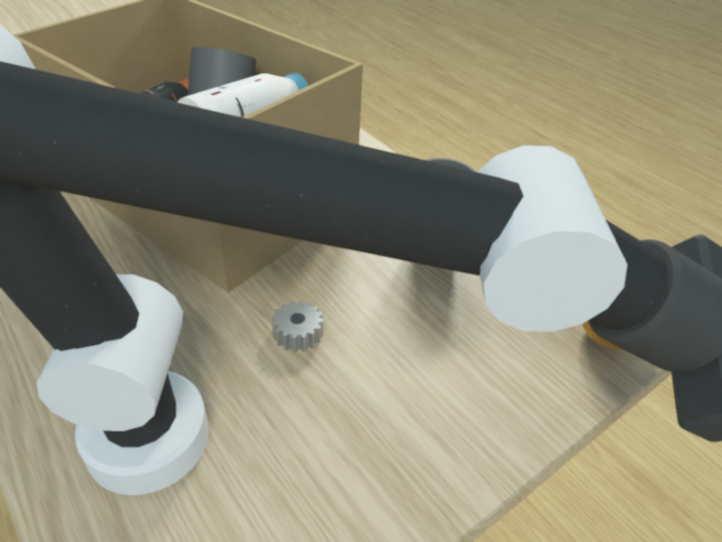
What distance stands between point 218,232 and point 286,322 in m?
0.101

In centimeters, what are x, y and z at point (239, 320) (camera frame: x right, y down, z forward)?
(-11.4, 4.6, 55.5)

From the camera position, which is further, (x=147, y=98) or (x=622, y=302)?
(x=622, y=302)

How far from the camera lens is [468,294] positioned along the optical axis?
595 millimetres

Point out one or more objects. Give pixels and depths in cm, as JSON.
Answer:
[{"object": "gear", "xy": [298, 326], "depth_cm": 52.6}]

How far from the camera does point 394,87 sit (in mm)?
2716

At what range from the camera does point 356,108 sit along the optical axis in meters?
0.612

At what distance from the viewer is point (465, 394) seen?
50.4 centimetres

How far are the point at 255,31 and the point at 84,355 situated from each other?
44.3 cm

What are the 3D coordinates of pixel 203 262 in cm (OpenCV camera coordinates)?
(-15.5, -0.8, 58.1)

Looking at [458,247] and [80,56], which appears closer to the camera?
[458,247]

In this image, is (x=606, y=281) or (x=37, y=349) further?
(x=37, y=349)

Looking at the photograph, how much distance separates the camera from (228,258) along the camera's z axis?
55.8 cm

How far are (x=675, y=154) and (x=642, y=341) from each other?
237.8 centimetres

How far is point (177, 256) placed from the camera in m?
0.614

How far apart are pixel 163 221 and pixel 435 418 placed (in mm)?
327

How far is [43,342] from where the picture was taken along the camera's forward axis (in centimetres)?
52.5

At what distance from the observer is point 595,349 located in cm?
54.8
